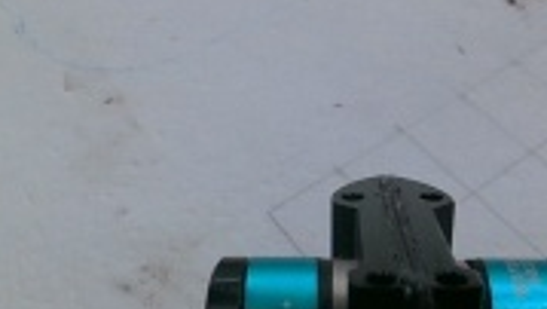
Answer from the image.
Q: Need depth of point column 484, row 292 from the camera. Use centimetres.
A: 7.5
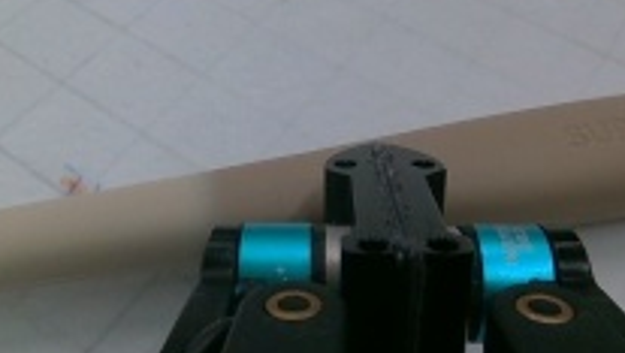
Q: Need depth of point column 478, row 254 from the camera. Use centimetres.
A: 7.8
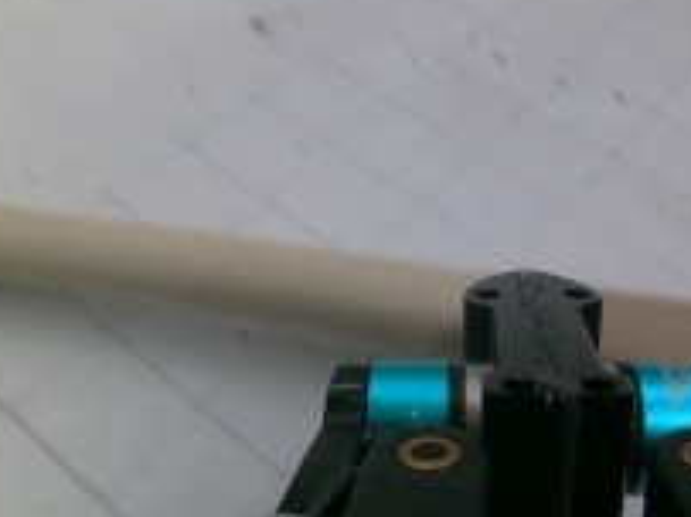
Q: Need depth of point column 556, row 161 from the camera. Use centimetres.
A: 15.9
